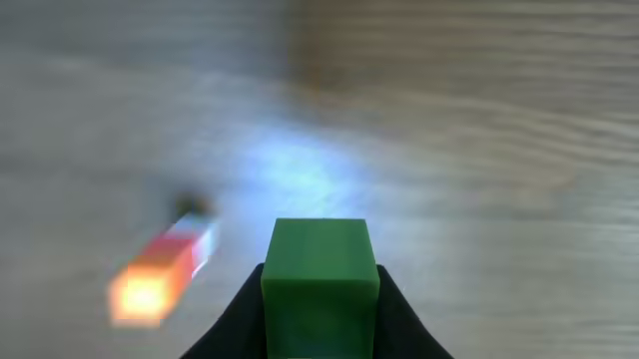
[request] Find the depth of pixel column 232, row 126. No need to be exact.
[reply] 0.23 meters
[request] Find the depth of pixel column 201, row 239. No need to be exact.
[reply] 0.23 meters
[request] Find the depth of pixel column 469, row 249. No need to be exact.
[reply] 0.25 meters
